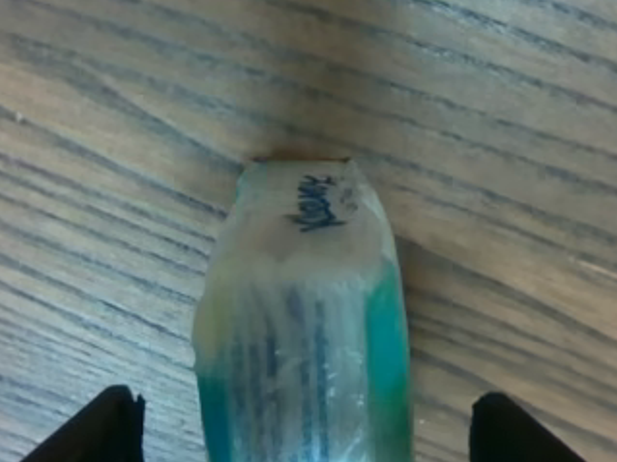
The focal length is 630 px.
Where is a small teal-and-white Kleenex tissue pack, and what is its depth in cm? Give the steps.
Pixel: (300, 314)
Opposite edges: (196, 357), (407, 349)
Apparent size = √((407 - 196)² + (357 - 349)²) = 211 px
True size ≈ 2.8 cm
Distance from the camera = focal length · true size / apparent size = 630 · 2.8 / 211 = 8.4 cm
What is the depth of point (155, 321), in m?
0.136
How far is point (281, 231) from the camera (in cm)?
8.8
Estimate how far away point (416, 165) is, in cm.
12.5
